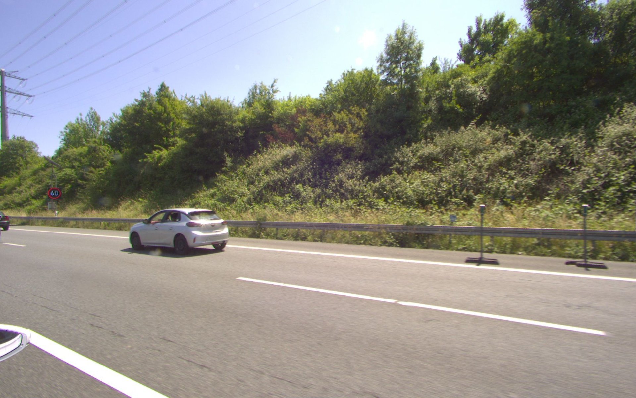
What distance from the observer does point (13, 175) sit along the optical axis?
5895 cm

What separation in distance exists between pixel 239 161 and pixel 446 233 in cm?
1987

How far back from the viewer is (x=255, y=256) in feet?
32.7

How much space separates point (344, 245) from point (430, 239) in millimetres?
3192

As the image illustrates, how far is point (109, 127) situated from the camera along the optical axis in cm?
4263

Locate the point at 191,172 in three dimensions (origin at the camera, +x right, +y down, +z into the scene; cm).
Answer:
(-1149, -285, 2949)

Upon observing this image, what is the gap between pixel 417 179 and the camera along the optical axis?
1494 cm

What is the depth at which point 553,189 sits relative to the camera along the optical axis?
13543 millimetres

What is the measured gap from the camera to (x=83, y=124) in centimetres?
4926

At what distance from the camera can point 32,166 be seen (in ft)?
189

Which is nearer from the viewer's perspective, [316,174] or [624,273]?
[624,273]

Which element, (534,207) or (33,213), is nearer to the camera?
(534,207)

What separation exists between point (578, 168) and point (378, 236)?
8852 mm

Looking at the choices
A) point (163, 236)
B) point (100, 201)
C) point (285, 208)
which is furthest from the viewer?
point (100, 201)

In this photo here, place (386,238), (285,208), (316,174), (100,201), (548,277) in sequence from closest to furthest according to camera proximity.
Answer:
1. (548,277)
2. (386,238)
3. (285,208)
4. (316,174)
5. (100,201)

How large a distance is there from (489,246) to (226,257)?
8648 mm

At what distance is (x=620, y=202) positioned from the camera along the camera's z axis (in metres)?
11.7

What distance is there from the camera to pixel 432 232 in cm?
1194

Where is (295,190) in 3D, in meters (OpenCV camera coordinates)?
(-1.40, -0.86, 20.04)

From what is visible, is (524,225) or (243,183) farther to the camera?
(243,183)

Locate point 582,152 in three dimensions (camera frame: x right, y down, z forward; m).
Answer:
(11.47, -2.20, 14.14)

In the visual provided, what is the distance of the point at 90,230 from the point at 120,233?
15.0 ft

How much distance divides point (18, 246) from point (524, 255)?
18154mm
